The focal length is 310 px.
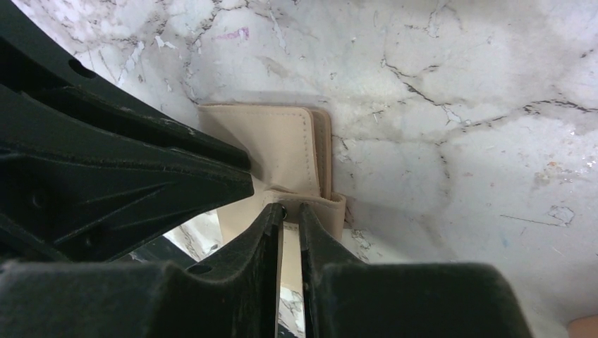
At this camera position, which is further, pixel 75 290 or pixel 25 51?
pixel 25 51

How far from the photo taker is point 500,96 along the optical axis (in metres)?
0.10

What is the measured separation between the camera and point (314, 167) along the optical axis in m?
0.14

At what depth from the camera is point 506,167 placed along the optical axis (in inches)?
4.20

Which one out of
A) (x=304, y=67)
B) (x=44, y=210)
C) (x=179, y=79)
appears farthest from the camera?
(x=179, y=79)

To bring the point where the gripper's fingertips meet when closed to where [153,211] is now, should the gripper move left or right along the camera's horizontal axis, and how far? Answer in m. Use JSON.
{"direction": "left", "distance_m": 0.060}

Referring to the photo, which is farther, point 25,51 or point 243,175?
point 243,175

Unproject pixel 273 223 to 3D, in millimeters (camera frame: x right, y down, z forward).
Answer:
(-10, 20, 116)

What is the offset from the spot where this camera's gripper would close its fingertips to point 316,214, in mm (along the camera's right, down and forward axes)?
(13, 2, -2)

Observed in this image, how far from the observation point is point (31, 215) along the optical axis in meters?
0.10

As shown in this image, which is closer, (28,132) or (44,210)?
(28,132)

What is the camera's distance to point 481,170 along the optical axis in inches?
4.40

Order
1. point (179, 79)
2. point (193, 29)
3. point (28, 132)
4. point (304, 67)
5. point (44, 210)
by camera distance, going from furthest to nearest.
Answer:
1. point (179, 79)
2. point (193, 29)
3. point (304, 67)
4. point (44, 210)
5. point (28, 132)

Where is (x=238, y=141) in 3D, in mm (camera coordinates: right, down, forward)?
(-33, -16, 164)

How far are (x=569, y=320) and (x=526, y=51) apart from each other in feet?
0.33

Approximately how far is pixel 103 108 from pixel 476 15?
0.13m

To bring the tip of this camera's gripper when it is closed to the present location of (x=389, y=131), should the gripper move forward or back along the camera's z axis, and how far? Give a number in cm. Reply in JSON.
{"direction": "back", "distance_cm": 2.4}

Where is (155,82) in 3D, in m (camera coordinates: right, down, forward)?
(-0.096, -0.059, 0.201)

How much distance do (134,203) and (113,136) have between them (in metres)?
0.03

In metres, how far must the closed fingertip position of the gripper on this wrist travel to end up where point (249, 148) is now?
0.04

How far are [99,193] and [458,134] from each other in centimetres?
13.8

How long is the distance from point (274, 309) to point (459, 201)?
83mm

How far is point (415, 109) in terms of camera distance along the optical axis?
11.7 cm

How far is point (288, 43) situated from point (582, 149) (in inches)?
4.48

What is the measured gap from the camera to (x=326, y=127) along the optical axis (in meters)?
0.14

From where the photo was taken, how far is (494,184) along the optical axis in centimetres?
11.1

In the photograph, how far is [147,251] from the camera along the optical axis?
0.32 m
